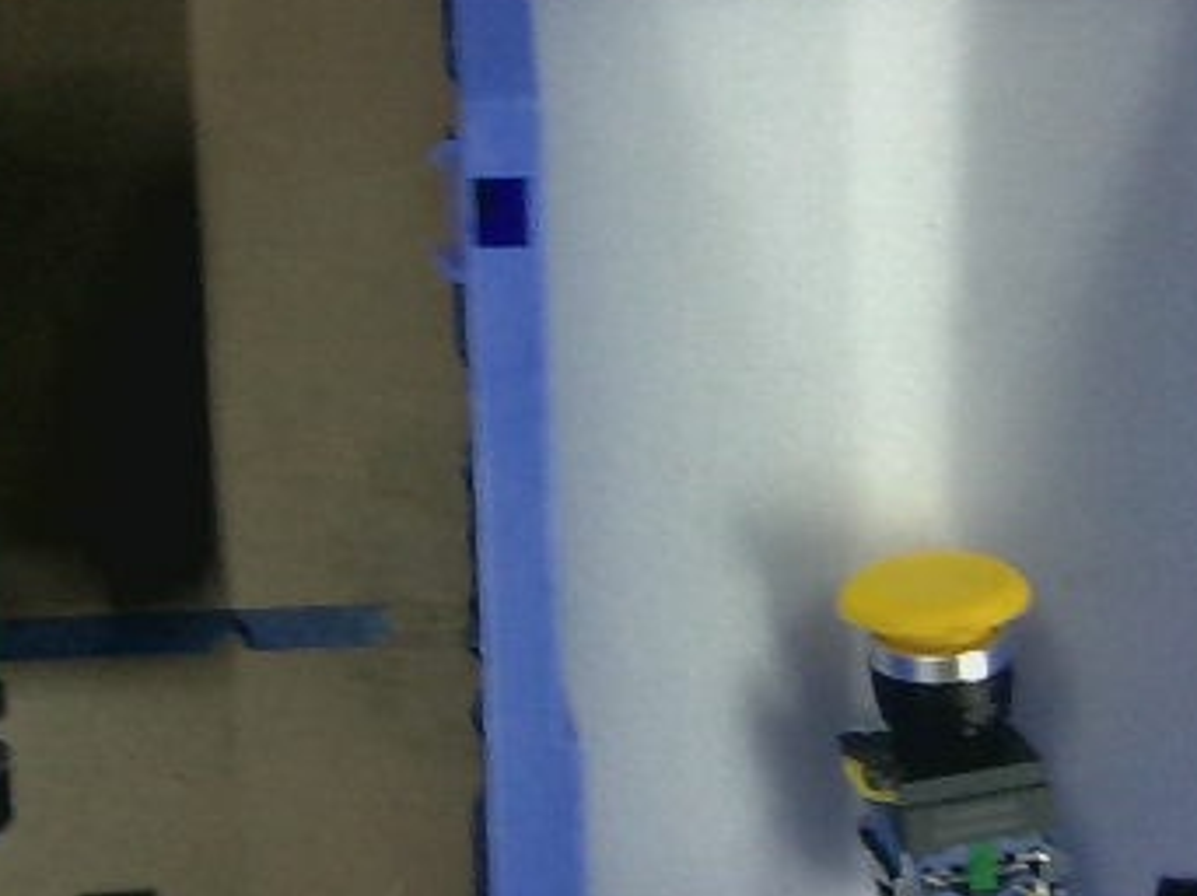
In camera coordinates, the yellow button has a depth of 333mm.
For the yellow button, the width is 38mm.
